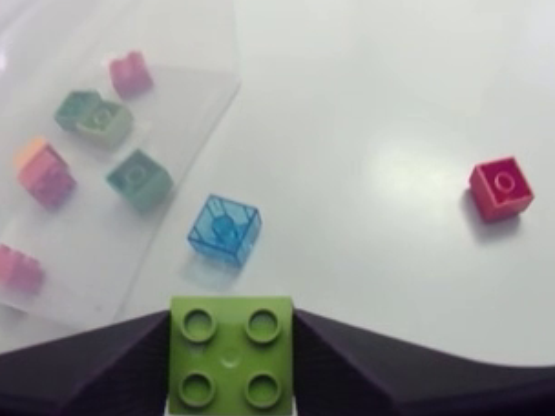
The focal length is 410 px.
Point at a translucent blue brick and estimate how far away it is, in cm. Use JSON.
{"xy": [223, 227], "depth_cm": 24.0}
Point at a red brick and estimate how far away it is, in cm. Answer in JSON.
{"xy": [501, 188], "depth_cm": 21.2}
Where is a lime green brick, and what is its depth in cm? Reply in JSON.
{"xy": [232, 353], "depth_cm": 9.9}
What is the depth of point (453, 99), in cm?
27.5
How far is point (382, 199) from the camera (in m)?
0.248
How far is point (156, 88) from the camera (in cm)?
21.3
